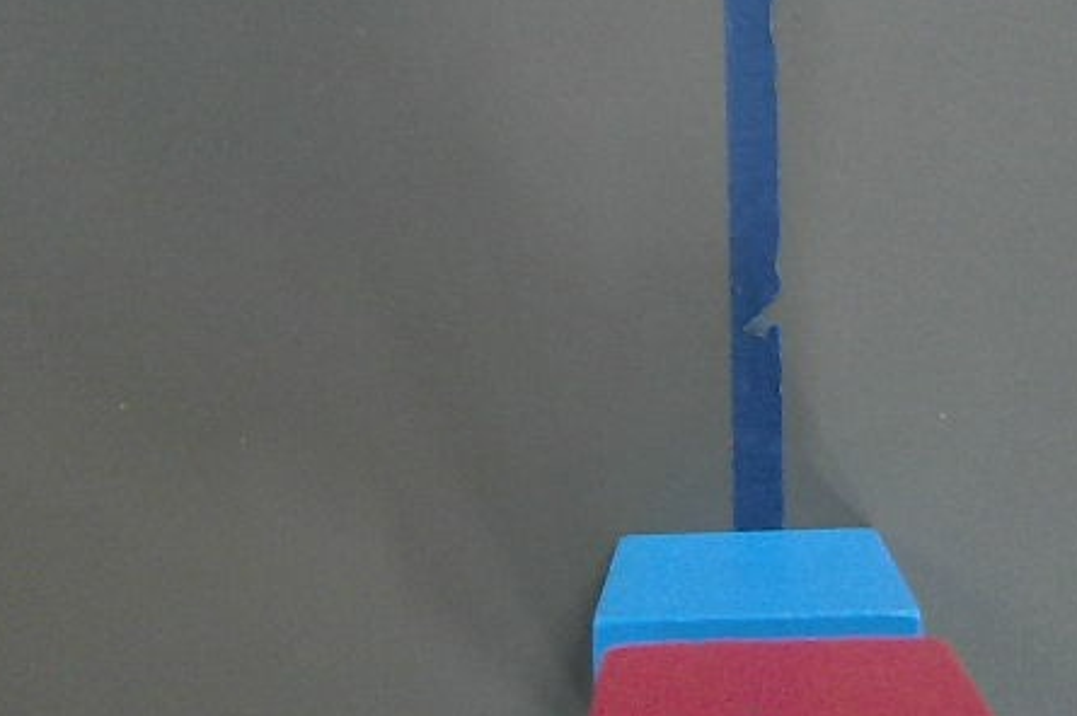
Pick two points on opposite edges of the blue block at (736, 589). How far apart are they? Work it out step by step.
True size ~ 5.1 cm
Endpoints: (599, 604), (898, 572)
Size in pixels = sqrt((898 - 599)**2 + (604 - 572)**2) = 301 px
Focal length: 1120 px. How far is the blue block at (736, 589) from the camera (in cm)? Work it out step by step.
Distance = focal length * true size / size in pixels = 1120 * 5.1 / 301 = 19.0 cm
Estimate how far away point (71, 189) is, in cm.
22.0
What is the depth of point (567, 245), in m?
0.220
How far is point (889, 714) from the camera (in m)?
0.139
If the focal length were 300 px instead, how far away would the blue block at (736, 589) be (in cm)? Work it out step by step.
Distance = focal length * true size / size in pixels = 300 * 5.1 / 301 = 5.1 cm
